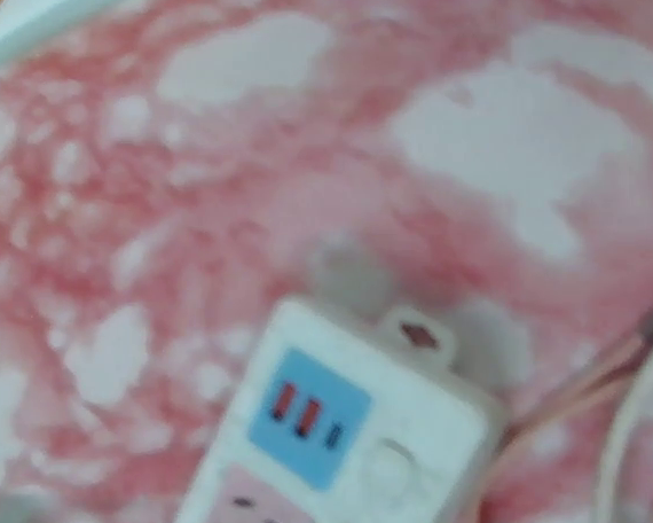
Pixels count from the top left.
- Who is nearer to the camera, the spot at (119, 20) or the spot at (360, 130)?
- The closer one is the spot at (360, 130).
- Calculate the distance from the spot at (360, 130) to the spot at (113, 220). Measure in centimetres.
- roughly 12.0 centimeters
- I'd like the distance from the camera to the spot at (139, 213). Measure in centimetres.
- 31.7 centimeters or so.
